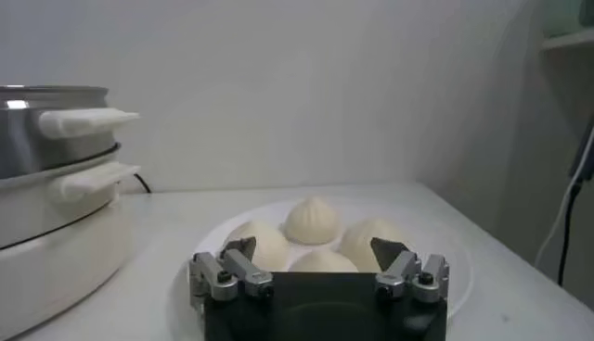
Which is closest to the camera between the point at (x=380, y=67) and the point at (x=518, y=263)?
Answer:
The point at (x=518, y=263).
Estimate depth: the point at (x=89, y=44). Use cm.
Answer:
56 centimeters.
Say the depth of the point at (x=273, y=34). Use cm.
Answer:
56 centimeters.
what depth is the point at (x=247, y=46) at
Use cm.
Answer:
56 centimeters.
